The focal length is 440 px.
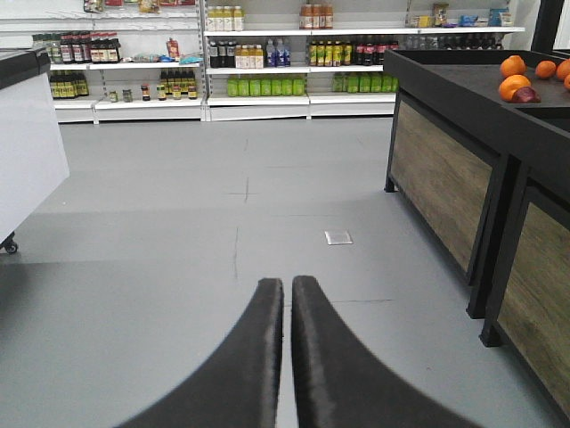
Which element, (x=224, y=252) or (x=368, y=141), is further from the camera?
(x=368, y=141)

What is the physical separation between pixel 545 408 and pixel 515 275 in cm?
36.3

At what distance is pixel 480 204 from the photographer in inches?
57.44

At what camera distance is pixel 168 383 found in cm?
131.6

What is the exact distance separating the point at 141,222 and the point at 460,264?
59.12 inches

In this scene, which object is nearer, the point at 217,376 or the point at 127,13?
the point at 217,376

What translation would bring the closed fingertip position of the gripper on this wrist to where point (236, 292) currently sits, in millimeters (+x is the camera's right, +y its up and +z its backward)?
(-180, -325, -1589)

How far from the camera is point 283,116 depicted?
401.0 centimetres

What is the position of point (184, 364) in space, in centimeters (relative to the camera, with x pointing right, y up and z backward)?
(-30.5, -51.0, -138.2)

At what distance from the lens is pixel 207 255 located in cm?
194.9

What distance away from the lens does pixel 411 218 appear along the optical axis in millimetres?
2247

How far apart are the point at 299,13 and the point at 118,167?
221.7 cm

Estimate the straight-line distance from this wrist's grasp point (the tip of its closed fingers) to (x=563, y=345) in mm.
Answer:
1172

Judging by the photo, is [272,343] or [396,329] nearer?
[272,343]

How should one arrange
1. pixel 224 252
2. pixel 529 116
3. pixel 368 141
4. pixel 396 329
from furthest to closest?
1. pixel 368 141
2. pixel 224 252
3. pixel 396 329
4. pixel 529 116

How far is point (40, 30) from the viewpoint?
402.4 cm

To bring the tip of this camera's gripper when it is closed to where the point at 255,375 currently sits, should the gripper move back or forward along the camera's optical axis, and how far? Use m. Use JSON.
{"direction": "back", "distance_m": 0.048}

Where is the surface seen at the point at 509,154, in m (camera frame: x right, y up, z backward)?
(0.641, 0.129, -1.257)

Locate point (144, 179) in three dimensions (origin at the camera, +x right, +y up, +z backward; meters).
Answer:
(-0.857, 0.128, -2.747)

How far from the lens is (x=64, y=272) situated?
72.58 inches

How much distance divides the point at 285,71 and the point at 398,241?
2344 mm

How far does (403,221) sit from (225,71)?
2.352 metres

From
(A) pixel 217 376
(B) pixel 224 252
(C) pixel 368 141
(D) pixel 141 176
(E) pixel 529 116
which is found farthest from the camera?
(C) pixel 368 141

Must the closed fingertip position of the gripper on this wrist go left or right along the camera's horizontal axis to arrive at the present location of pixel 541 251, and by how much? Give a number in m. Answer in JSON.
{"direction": "right", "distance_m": 0.646}

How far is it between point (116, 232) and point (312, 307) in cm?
220.3

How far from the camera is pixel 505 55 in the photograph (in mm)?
2300

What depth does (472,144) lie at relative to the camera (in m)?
1.459
